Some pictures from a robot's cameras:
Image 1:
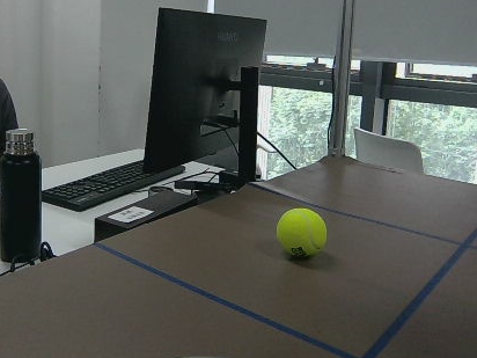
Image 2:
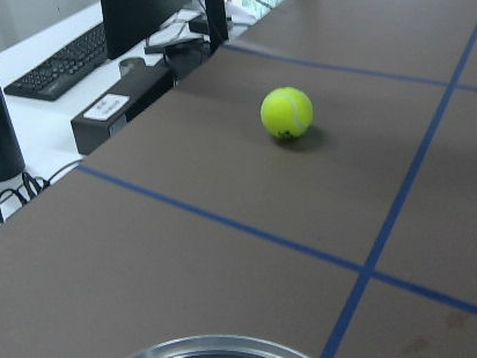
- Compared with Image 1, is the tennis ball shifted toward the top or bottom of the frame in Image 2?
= top
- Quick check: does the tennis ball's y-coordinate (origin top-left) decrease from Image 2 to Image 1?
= no
